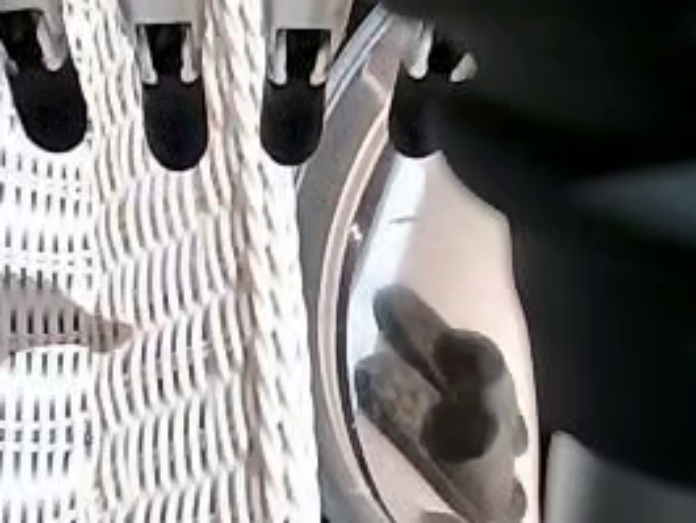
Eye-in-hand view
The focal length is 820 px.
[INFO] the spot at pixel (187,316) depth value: 24.6 cm
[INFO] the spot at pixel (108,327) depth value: 25.6 cm
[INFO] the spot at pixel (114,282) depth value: 26.2 cm
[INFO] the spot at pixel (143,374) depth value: 24.6 cm
